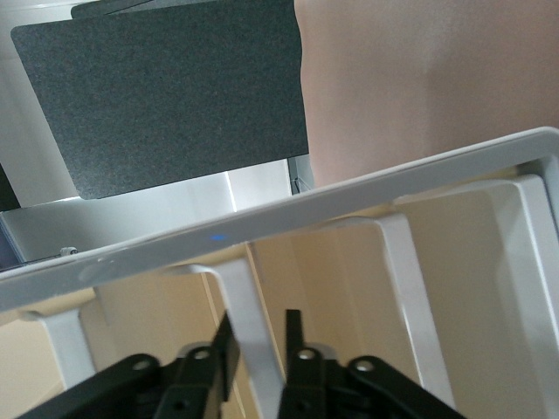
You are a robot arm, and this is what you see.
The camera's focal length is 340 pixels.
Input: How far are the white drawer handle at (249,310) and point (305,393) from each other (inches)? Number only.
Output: 1.9
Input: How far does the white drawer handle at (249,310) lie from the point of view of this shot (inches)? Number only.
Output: 5.3
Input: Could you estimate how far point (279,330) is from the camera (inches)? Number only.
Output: 5.6
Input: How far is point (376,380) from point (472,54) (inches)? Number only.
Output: 7.6
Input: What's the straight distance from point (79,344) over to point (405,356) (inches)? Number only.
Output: 5.2
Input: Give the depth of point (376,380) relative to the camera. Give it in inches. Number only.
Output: 4.1
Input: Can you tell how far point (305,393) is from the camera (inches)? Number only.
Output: 3.6
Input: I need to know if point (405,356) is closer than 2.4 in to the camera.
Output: nope
